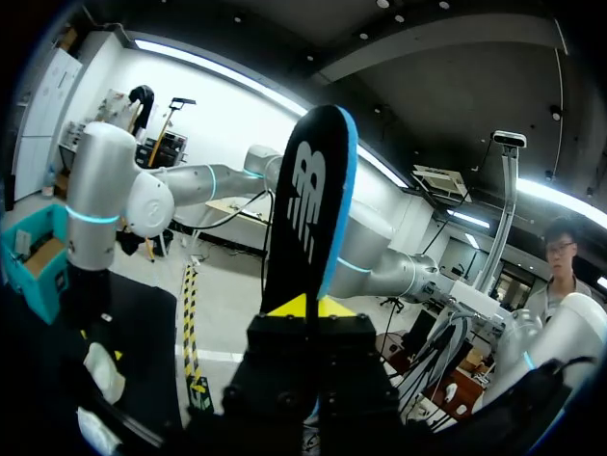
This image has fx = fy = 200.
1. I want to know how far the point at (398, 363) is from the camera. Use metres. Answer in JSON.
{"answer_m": 0.8}
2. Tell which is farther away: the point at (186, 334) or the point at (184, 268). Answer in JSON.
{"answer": "point at (184, 268)"}
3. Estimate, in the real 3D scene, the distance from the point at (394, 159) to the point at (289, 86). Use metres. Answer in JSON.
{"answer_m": 2.6}
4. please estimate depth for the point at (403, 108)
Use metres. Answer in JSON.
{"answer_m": 2.8}
